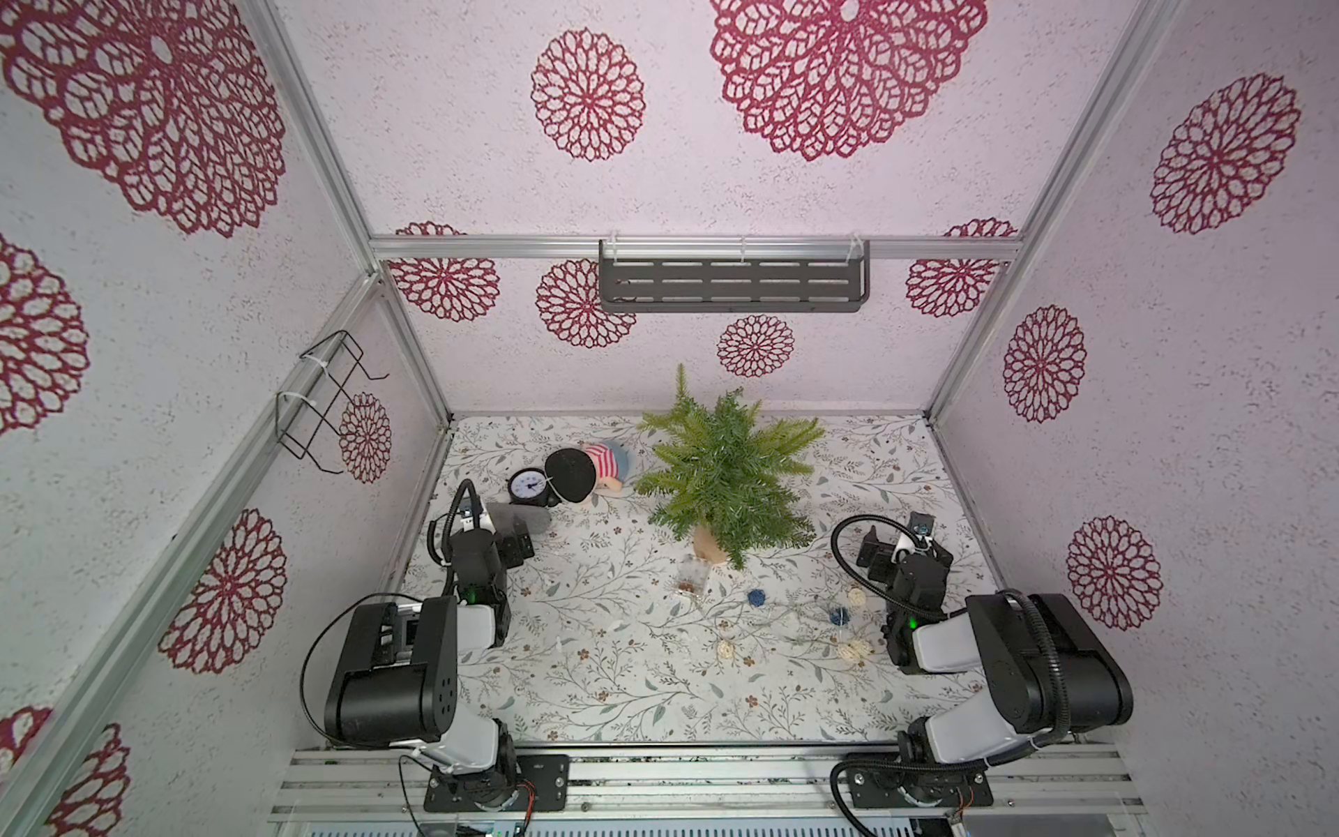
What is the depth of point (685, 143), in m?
0.832
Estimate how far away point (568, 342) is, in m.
1.129
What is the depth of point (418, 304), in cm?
104.8
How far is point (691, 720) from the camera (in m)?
0.812
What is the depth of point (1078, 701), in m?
0.455
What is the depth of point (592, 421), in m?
1.232
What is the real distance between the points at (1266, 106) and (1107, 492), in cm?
49.7
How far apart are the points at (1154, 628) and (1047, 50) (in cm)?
83.5
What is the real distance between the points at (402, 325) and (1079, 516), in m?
1.287
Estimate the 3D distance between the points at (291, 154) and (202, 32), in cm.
16.1
